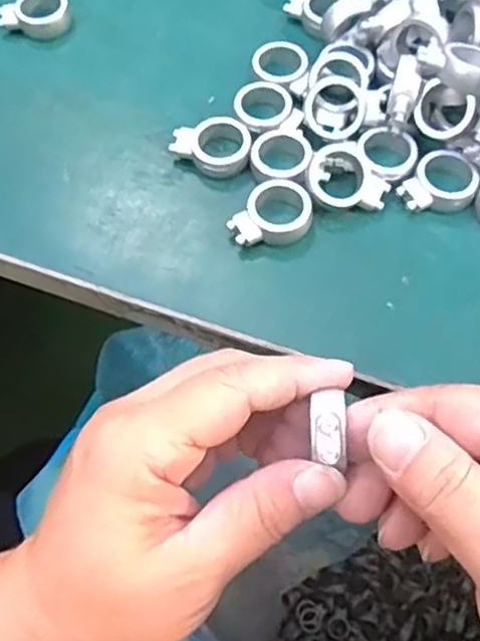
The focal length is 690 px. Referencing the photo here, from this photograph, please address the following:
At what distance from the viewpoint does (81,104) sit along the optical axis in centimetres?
31.4

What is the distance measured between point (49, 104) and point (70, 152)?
0.031 meters

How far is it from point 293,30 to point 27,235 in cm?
16.5

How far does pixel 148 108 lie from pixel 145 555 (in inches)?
7.81

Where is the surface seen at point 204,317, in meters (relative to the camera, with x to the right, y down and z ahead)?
(-0.014, -0.001, 0.264)

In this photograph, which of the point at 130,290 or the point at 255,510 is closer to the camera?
the point at 255,510

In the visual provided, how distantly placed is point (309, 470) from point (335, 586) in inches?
26.25

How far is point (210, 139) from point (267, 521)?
0.168 meters

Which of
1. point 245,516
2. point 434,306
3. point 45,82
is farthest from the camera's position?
point 45,82

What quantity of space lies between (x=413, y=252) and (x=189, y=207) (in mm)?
93

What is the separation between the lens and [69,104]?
0.313 metres

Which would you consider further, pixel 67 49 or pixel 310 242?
pixel 67 49

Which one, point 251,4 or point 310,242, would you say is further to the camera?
point 251,4

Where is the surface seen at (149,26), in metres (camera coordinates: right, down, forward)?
(-0.045, -0.145, 0.338)

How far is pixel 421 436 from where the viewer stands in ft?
0.615

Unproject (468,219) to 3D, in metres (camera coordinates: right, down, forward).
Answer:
(0.094, -0.041, 0.278)

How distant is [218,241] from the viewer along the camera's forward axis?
277 millimetres

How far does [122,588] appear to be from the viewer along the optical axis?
0.198 m

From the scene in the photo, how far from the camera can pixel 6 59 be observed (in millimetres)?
330

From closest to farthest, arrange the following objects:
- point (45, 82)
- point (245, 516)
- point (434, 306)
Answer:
point (245, 516), point (434, 306), point (45, 82)

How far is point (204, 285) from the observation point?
0.269m

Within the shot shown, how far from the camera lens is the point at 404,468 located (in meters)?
0.187

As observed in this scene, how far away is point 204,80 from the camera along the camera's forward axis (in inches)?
12.57
